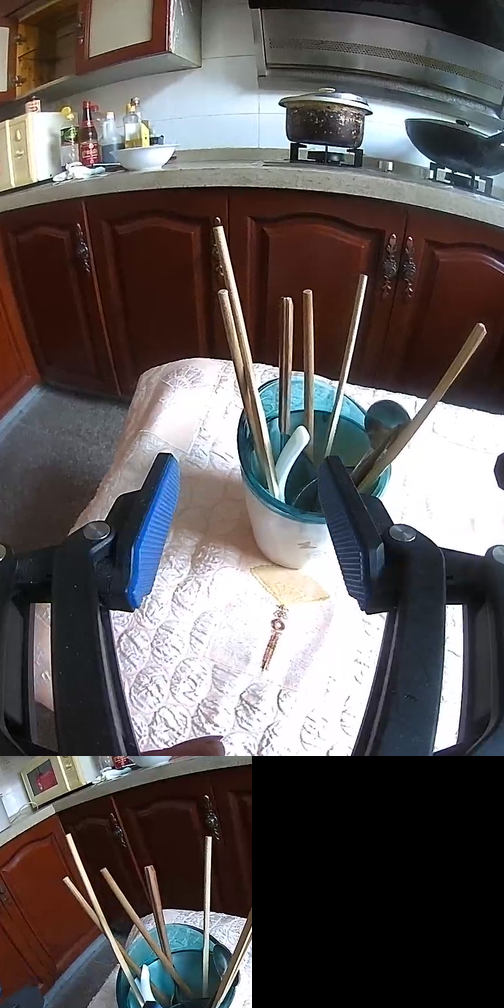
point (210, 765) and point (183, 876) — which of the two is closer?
point (210, 765)

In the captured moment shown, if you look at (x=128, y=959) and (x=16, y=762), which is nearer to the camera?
(x=128, y=959)

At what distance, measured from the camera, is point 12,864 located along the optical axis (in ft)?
3.940

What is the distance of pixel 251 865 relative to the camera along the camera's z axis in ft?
2.716

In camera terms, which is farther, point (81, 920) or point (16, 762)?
point (16, 762)

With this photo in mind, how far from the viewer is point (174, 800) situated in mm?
899

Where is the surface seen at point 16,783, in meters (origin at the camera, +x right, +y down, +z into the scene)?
(-0.754, -0.652, 1.726)

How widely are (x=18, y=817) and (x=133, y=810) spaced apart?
3.091 ft

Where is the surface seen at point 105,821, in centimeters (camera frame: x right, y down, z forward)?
(-9.3, -24.2, 115.2)

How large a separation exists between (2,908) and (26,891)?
0.440 feet

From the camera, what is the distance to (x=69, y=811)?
1.279 m

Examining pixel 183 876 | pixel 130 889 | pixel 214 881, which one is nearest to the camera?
pixel 214 881

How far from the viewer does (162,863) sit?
42.44 inches

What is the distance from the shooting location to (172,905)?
1.167 m

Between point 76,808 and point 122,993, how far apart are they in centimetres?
107.2

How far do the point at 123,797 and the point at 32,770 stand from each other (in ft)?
2.925

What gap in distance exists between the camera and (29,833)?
125.6 centimetres

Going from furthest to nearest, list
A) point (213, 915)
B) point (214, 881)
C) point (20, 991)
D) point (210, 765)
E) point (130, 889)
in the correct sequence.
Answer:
point (130, 889)
point (214, 881)
point (210, 765)
point (213, 915)
point (20, 991)

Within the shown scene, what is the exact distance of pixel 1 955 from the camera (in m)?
1.167

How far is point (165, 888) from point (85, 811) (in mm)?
475

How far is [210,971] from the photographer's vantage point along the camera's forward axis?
0.928 feet

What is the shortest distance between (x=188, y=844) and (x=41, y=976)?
3.002 ft

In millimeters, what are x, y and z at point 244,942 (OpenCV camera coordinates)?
(85, 43, 191)
